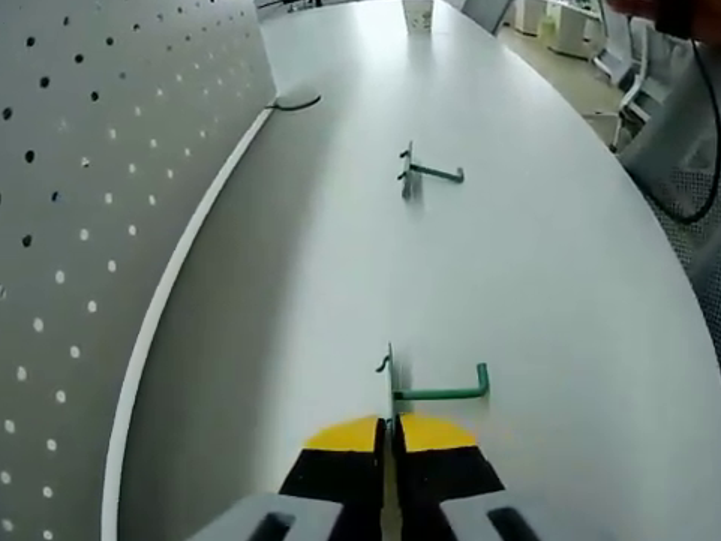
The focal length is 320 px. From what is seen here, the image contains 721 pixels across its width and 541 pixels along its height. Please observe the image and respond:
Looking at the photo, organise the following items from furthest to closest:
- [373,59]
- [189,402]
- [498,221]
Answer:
[373,59], [498,221], [189,402]

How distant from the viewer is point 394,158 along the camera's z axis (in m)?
0.231

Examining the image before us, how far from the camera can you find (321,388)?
0.134 metres

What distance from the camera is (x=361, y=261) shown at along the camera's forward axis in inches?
6.88

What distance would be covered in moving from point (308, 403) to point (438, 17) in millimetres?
988

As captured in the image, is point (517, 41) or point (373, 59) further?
point (517, 41)

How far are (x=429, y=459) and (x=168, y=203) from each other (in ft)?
0.679

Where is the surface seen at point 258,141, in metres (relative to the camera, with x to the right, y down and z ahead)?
(-0.102, -0.126, 0.283)

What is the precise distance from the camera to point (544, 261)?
157 millimetres

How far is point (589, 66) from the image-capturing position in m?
2.516

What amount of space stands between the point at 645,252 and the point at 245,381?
253 mm

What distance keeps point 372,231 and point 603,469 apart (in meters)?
0.179

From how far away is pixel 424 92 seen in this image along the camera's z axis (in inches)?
12.09

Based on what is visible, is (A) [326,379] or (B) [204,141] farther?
(B) [204,141]

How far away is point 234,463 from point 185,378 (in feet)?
0.179

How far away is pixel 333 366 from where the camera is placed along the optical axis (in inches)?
5.53

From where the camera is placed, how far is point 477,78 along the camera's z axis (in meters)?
0.328

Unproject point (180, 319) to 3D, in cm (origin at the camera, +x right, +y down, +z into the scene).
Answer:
(-10.9, 2.9, 16.7)

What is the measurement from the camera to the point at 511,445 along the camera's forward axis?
4.16 inches

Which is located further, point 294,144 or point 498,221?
point 294,144

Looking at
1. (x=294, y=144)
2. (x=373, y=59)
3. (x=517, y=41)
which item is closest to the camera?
(x=294, y=144)

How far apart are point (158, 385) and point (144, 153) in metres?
0.137

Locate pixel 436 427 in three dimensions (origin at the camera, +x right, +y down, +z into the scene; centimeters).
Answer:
(2.3, 4.9, 8.7)
